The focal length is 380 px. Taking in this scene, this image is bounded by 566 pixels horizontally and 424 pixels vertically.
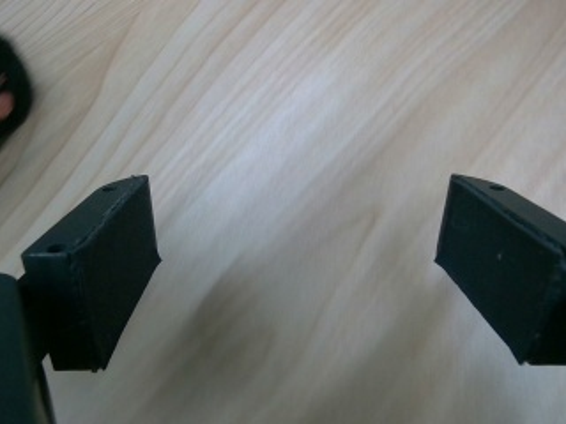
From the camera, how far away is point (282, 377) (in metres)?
0.109

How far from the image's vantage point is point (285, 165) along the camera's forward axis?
0.133m

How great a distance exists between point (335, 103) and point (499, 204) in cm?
7.6

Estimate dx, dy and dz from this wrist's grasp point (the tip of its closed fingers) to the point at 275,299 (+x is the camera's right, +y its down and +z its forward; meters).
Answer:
(-0.011, 0.020, 0.004)

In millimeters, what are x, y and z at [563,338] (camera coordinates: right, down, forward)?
(50, 22, 68)

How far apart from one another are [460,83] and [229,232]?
0.097 meters

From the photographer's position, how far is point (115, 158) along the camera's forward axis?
14.0cm

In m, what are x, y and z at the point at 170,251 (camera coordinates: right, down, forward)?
(-0.037, 0.013, 0.125)

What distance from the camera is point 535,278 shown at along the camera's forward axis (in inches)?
2.70

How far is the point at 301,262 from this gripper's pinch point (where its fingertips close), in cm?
1.2

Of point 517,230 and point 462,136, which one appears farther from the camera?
point 462,136

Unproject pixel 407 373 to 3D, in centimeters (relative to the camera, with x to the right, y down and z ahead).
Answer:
(3.5, 4.5, 10.7)

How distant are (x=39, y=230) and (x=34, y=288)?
78mm

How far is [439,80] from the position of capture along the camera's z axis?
139 mm

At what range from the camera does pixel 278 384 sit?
0.356 feet

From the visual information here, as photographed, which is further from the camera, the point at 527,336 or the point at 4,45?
the point at 4,45

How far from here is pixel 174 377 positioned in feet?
0.365

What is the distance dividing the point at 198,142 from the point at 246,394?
8.6 centimetres

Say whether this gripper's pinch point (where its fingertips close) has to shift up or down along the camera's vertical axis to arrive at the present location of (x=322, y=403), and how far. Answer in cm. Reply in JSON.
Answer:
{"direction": "down", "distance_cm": 4.7}

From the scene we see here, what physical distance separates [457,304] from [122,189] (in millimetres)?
97

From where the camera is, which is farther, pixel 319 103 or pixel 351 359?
pixel 319 103

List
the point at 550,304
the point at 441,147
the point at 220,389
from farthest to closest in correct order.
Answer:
the point at 441,147 > the point at 220,389 > the point at 550,304

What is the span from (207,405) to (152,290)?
38 millimetres

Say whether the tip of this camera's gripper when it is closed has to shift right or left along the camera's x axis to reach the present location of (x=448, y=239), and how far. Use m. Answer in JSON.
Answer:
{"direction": "right", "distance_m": 0.032}

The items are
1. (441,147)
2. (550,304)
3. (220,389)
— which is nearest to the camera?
(550,304)

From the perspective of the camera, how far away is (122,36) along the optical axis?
161 millimetres

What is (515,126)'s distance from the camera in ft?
0.426
